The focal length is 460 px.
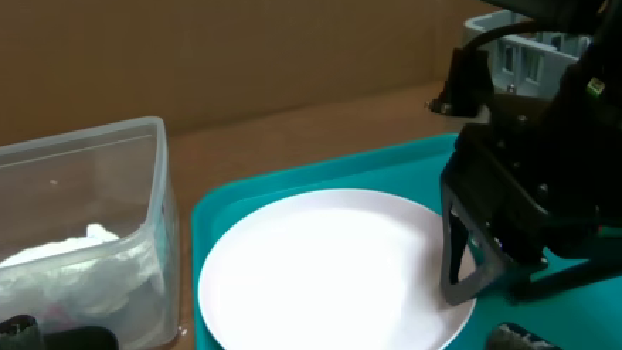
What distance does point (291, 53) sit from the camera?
0.585 metres

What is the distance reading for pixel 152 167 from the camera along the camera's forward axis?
406mm

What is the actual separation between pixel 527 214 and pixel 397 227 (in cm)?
17.2

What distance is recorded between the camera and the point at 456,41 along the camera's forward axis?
24.89 inches

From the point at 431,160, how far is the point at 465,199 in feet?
0.758

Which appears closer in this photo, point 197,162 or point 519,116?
point 519,116

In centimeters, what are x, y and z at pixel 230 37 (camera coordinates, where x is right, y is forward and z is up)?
(-10.0, 55.9, 16.9)

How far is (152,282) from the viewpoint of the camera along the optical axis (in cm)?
26.6

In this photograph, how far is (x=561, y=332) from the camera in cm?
28.3

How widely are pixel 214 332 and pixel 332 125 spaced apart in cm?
34.2

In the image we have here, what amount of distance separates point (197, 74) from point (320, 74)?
0.523 ft

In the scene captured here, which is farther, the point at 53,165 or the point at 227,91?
the point at 227,91

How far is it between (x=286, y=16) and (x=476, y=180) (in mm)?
399

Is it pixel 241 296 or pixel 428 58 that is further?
pixel 428 58

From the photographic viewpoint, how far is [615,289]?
0.307 meters

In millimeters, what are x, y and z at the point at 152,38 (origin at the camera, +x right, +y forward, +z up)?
(-192, 541, 165)

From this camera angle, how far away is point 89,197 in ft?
1.337

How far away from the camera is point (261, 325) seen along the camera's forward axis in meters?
0.301

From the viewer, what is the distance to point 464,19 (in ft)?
2.028

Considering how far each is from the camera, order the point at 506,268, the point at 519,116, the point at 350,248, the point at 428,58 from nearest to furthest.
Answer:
the point at 506,268 < the point at 519,116 < the point at 350,248 < the point at 428,58

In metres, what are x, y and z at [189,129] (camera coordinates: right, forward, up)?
(-0.165, 0.608, 0.061)

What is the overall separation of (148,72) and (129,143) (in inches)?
7.94

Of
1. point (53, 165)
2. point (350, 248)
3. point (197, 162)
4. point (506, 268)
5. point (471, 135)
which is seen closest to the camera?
point (506, 268)
